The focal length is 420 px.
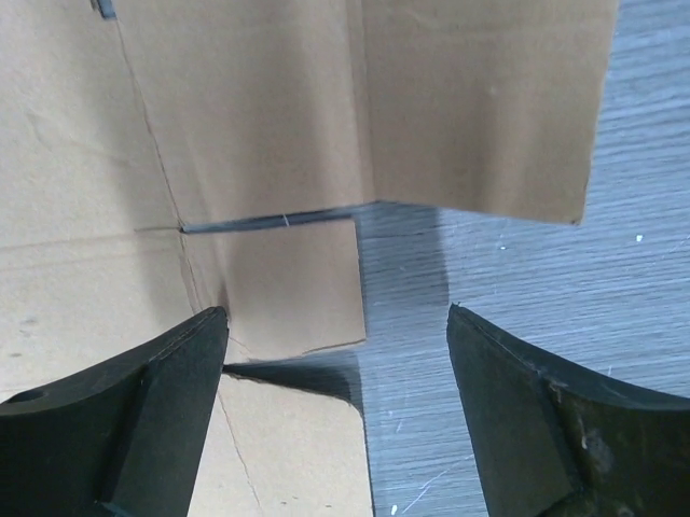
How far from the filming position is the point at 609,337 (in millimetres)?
168

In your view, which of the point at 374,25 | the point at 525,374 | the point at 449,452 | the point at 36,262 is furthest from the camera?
the point at 449,452

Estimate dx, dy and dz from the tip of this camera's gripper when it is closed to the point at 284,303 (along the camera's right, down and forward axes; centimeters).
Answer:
(-1.8, -0.3, 0.4)

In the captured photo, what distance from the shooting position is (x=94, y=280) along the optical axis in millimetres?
148

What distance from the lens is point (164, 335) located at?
0.11 meters

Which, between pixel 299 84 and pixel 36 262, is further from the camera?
pixel 36 262

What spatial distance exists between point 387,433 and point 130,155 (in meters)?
0.15

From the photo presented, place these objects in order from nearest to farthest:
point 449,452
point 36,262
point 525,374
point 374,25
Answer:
point 525,374 < point 374,25 < point 36,262 < point 449,452

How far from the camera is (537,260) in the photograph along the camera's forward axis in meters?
0.15

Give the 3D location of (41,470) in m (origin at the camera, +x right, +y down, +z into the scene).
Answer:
(-0.042, 0.029, 0.060)

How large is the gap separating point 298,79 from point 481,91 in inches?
2.02

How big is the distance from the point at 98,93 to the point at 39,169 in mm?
32

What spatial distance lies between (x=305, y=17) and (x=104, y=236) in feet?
0.31

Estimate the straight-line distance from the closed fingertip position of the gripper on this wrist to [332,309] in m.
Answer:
0.006

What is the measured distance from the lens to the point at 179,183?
0.13 meters

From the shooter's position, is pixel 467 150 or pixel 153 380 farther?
pixel 467 150

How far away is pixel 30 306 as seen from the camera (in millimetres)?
152

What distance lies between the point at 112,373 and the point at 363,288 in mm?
88

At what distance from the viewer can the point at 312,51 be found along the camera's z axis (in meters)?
0.12

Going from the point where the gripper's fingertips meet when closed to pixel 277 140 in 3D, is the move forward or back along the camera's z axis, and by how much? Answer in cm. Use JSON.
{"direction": "back", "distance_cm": 2.2}

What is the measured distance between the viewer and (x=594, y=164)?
134 mm

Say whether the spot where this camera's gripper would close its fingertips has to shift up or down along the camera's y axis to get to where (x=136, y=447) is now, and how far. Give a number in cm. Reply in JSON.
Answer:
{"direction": "down", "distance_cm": 1.9}

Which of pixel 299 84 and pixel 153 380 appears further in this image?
pixel 299 84

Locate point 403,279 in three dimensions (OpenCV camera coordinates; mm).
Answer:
(23, 6, 152)

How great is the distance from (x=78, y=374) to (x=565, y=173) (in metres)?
0.14

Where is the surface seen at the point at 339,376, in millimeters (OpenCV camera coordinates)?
(0, 46, 174)

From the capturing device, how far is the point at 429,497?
0.21 metres
